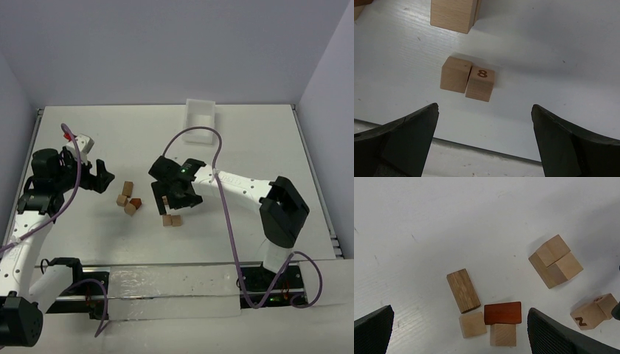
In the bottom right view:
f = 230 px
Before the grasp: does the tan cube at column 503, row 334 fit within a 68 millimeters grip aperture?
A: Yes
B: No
A
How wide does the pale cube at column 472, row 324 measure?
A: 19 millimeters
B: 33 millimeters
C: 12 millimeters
B
